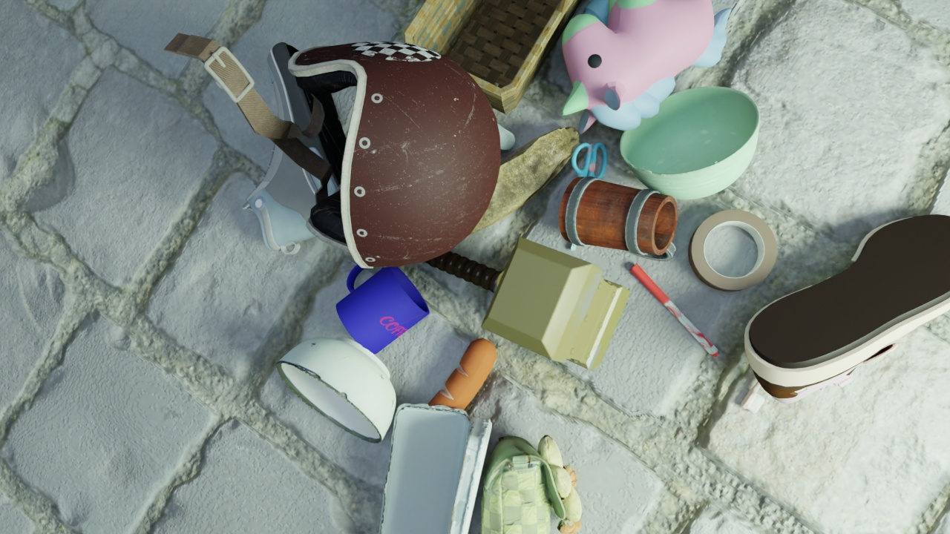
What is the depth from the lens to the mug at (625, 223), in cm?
78.6
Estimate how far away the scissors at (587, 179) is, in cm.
83.0
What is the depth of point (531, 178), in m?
0.811
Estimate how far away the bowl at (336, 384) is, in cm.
81.3
